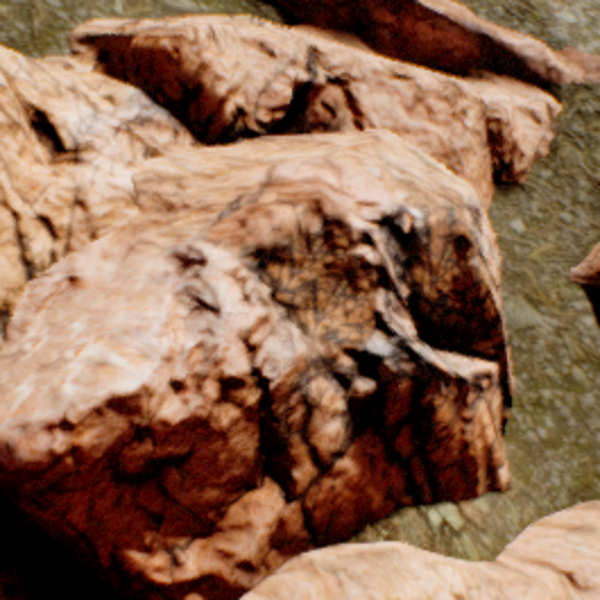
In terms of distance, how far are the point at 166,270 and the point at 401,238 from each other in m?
6.10

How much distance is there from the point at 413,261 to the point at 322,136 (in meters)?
7.26

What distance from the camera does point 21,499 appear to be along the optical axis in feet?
46.7

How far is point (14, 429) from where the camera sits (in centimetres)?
1389

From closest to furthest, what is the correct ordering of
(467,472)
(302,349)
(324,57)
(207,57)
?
(302,349) < (467,472) < (207,57) < (324,57)

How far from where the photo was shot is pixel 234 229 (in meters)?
18.5

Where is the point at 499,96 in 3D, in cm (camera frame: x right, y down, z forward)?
(869, -894, 3225)

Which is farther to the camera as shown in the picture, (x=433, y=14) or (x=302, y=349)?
(x=433, y=14)

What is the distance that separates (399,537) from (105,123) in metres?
14.8

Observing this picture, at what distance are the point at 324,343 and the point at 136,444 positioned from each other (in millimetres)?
5101

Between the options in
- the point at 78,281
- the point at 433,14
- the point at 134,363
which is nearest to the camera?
the point at 134,363

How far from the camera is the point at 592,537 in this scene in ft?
66.5

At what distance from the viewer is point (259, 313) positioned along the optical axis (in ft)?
54.7

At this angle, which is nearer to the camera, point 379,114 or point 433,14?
point 379,114

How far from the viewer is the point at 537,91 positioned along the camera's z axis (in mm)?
35944

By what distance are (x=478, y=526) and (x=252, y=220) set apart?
10365 millimetres

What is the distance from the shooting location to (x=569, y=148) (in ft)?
113

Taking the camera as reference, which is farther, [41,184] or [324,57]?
[324,57]

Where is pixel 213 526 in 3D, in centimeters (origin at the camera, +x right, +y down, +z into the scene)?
(-190, 492, 1562)

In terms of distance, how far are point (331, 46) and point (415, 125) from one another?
456 cm

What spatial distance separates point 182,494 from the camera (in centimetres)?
1530

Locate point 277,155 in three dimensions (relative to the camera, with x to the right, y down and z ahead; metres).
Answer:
(-0.76, -4.56, 22.87)

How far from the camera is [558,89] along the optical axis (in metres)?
36.7
